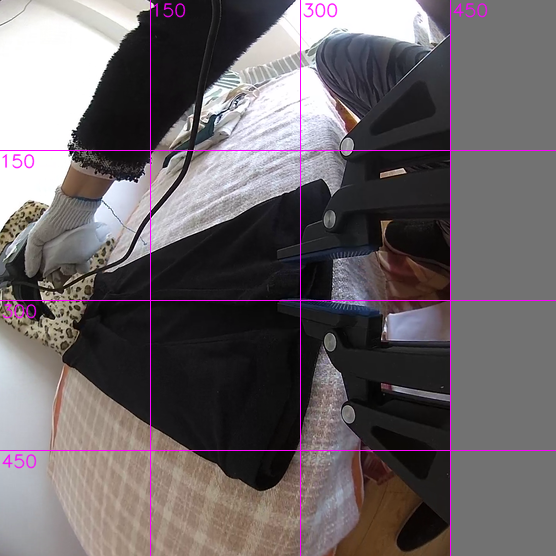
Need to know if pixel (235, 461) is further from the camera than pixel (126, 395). No
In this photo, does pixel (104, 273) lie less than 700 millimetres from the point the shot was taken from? Yes
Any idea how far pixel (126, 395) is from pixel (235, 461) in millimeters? ~170 millimetres
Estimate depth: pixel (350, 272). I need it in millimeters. ~157 millimetres
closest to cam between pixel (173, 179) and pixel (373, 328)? Pixel (373, 328)
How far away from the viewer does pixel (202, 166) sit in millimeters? ~497 millimetres
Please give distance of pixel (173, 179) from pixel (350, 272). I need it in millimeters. ~566 millimetres
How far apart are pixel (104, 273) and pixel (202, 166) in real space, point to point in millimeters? ~341 millimetres
